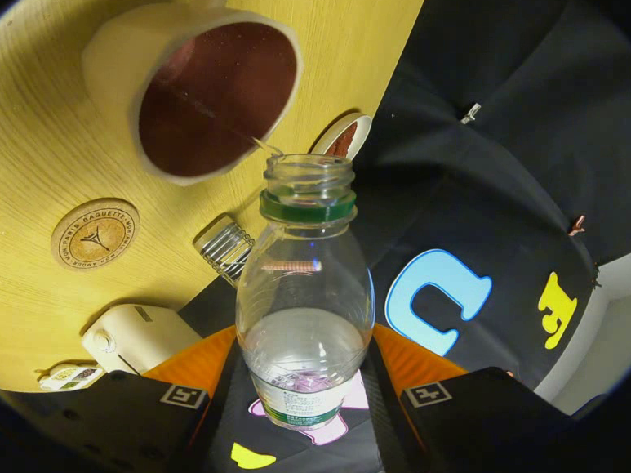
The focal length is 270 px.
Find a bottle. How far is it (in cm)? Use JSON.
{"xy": [304, 316], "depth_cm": 8.7}
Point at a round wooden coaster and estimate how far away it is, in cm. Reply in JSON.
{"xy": [94, 233], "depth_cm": 18.4}
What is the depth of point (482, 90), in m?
0.637
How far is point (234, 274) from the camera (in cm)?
37.2
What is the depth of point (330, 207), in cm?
8.7
